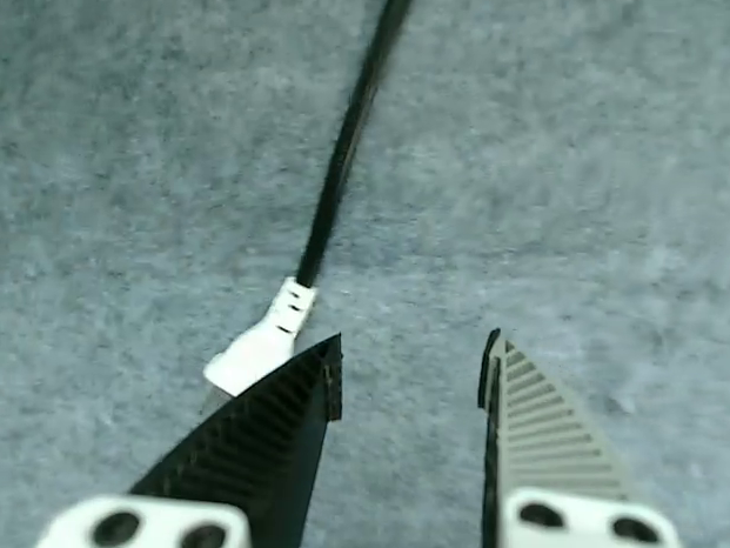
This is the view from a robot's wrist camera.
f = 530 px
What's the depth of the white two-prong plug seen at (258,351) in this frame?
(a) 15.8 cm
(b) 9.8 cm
a
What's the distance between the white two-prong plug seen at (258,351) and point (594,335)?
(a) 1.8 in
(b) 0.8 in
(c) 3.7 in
c
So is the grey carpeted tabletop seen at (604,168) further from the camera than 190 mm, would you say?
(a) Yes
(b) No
b
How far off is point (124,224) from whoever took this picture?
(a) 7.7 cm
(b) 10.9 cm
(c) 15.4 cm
c
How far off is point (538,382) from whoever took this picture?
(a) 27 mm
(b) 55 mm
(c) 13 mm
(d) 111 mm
d
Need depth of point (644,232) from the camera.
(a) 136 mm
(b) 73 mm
a
